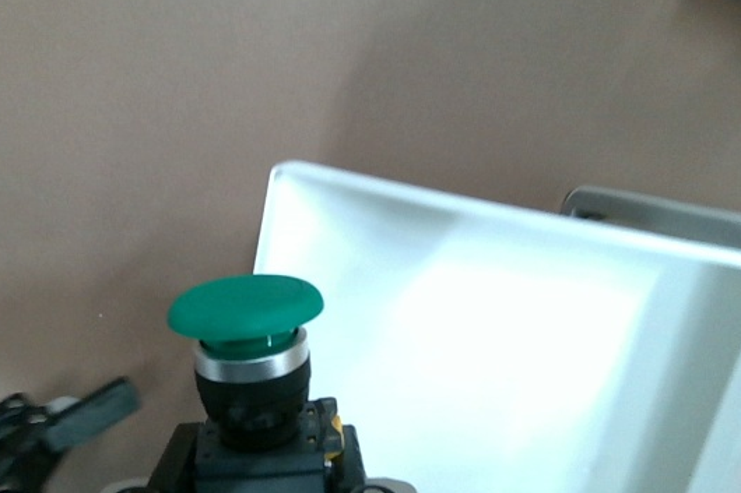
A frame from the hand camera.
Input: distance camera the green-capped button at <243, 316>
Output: It's roughly 13.2 centimetres from the lens.
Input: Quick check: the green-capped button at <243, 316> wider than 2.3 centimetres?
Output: yes
